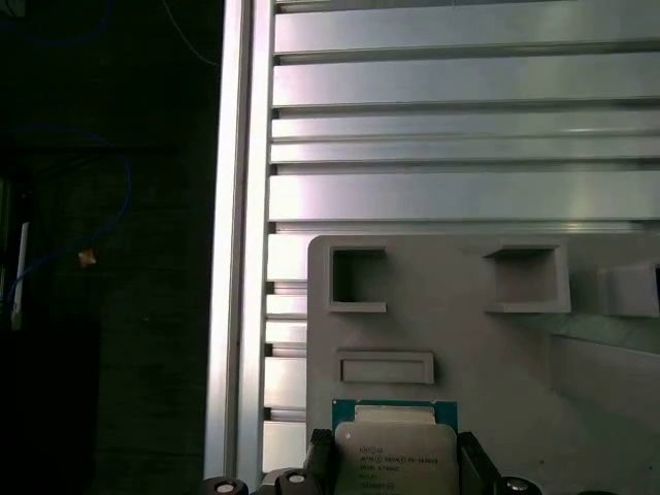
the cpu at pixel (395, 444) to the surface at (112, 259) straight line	120.9cm
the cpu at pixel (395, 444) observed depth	12.4cm
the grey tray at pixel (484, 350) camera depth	24.3cm
